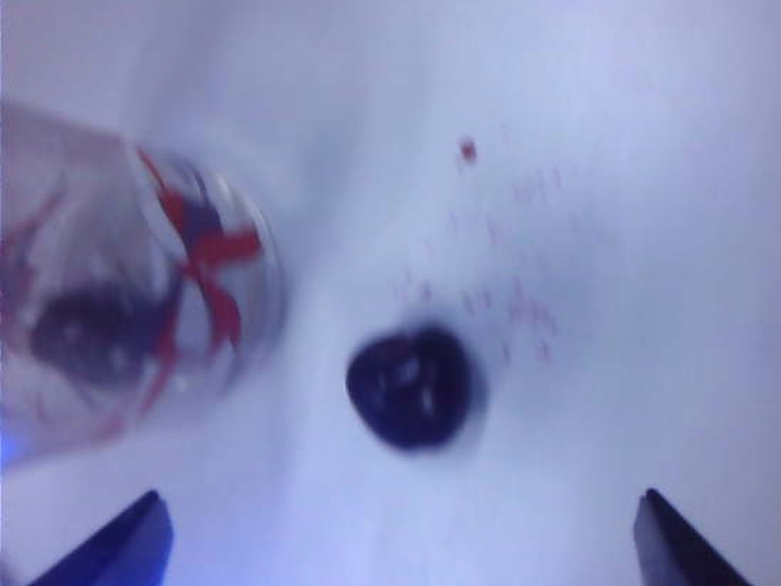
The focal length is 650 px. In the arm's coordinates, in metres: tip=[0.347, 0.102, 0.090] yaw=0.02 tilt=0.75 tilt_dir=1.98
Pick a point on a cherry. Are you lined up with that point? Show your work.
Cherry: at (413, 386)
Going straight down, the gripper lands at: (518, 430)
Offset right in the picture ≈ -0.019 m
Offset up in the picture ≈ 0.011 m
Picture right, in the arm's axes = (cos(yaw), sin(yaw)) = (cos(0.02), sin(0.02)) = (1.000, 0.020)
Picture up, in the arm's axes = (-sin(yaw), cos(yaw)) = (-0.020, 1.000)
Move = offset right × picture right + offset up × picture up = -0.019 × (1.000, 0.020) + 0.011 × (-0.020, 1.000) = (-0.019, 0.011) m
Target = tip + move = (0.347, 0.102) + (-0.019, 0.011) = (0.328, 0.113) m
Distance to move = √((-0.019)² + 0.011²) = 0.022 m
Lined up (within 0.02 m)? 0.022 ≥ 0.02, so no
